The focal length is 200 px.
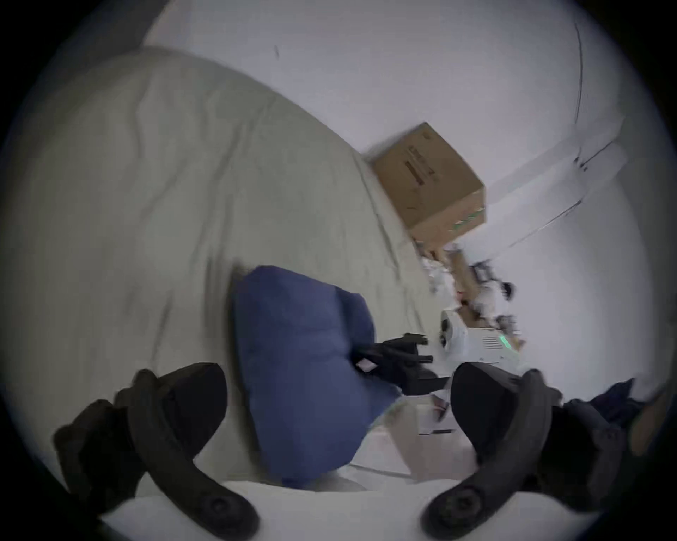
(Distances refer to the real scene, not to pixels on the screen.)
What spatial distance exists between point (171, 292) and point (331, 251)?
254 millimetres

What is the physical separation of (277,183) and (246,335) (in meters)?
0.26

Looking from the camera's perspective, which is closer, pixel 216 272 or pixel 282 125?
pixel 216 272

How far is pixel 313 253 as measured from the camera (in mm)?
303

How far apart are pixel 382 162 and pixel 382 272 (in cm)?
101.4

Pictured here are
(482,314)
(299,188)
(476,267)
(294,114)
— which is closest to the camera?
(299,188)

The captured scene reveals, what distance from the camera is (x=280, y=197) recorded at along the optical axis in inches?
11.90

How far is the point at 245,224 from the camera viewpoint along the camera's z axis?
8.90 inches

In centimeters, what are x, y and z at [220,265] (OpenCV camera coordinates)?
(-12.0, -0.6, 18.0)

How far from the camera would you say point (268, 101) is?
46.6cm

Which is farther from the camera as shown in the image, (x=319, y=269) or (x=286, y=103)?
(x=286, y=103)

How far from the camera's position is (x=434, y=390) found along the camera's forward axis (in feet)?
0.66

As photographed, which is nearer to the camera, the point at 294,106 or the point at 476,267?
the point at 294,106

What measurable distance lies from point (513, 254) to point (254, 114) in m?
3.62

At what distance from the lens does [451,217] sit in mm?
1003

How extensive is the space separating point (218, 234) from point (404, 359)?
25.4cm

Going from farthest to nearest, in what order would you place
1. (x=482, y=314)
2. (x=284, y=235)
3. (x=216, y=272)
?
1. (x=482, y=314)
2. (x=284, y=235)
3. (x=216, y=272)

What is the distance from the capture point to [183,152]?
18.4cm

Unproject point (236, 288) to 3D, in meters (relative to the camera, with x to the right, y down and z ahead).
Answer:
(-0.100, 0.017, 0.179)

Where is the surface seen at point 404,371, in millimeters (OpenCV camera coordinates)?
(76, 116, 206)

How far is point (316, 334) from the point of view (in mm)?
182

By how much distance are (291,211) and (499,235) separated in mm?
3185

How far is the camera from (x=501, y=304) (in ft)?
6.65
